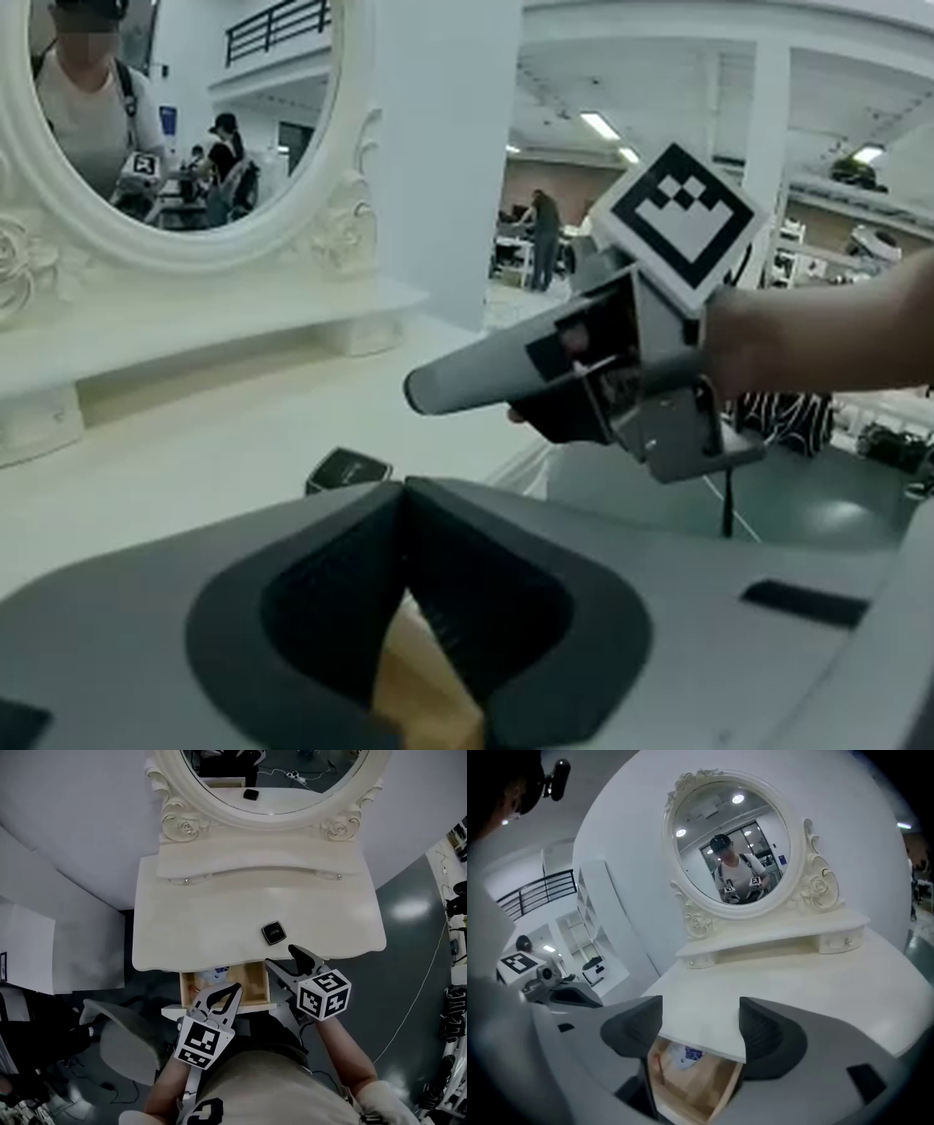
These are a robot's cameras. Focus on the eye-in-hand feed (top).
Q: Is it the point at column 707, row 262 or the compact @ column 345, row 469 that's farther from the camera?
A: compact @ column 345, row 469
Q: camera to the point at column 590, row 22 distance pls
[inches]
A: 76.2
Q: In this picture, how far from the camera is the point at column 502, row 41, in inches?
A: 32.2
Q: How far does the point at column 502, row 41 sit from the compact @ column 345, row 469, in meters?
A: 1.126
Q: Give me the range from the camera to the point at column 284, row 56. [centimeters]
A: 293.8
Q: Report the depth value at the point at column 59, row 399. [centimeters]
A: 24.9
